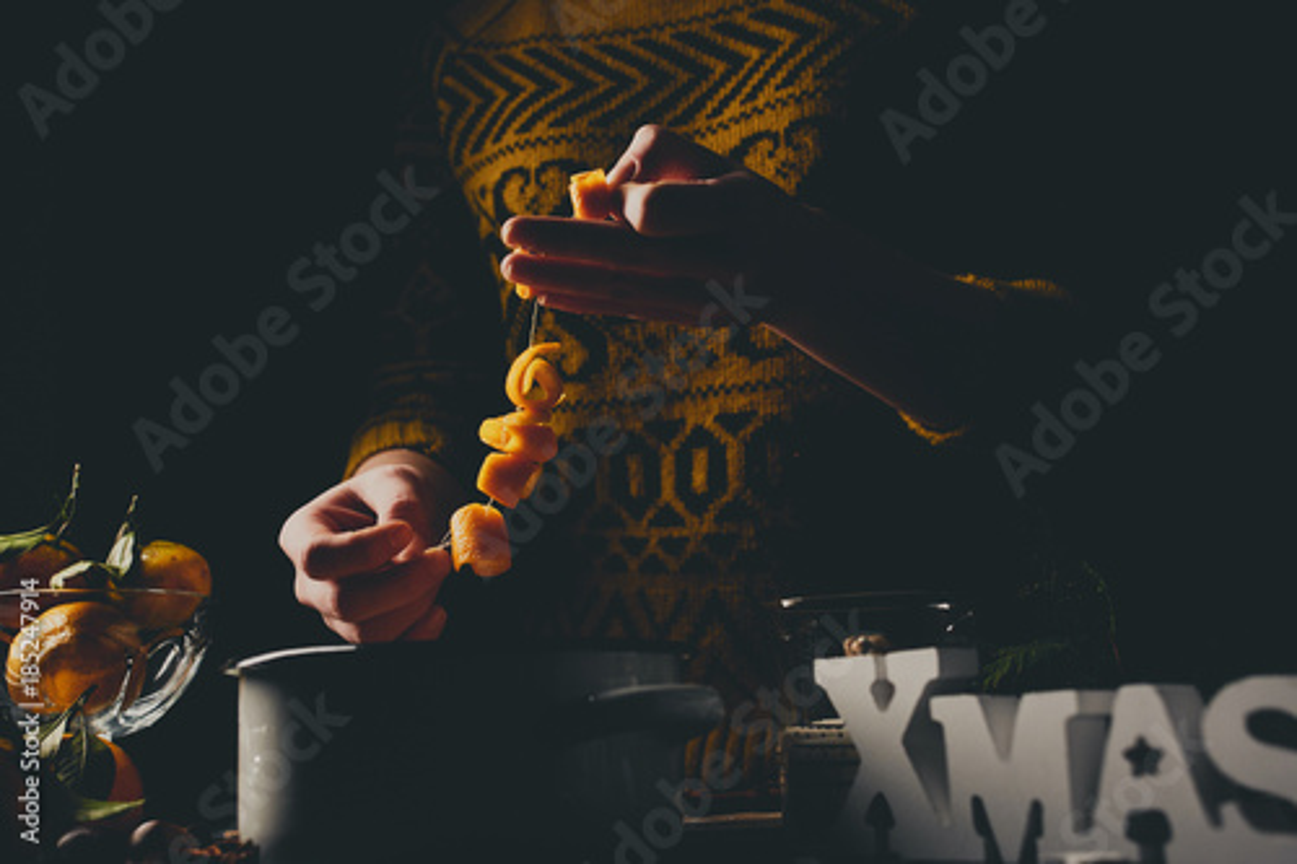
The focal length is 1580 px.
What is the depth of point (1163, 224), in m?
1.211
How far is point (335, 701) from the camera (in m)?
0.803
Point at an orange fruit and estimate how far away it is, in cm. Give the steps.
Location: (172, 579)
Endpoints: (141, 629), (190, 548)
Size in the image = √((190 - 141)² + (629 - 548)²) = 95 px
Physical size ≈ 6.5 cm
Distance = focal length · physical size / size in the image = 1580 · 6.5 / 95 = 108.1 cm
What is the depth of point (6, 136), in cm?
160.8
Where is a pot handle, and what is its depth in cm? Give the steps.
Location: (639, 714)
Endpoints: (546, 725), (722, 704)
Size in the image = √((722 - 546)² + (725 - 704)²) = 177 px
Physical size ≈ 9.0 cm
Distance = focal length · physical size / size in the image = 1580 · 9.0 / 177 = 80.3 cm
